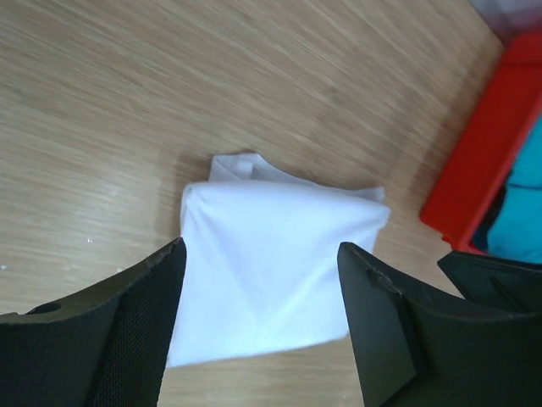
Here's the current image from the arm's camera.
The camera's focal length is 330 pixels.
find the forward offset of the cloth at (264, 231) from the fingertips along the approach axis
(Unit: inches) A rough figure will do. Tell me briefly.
Roughly 3 inches ahead of the tips.
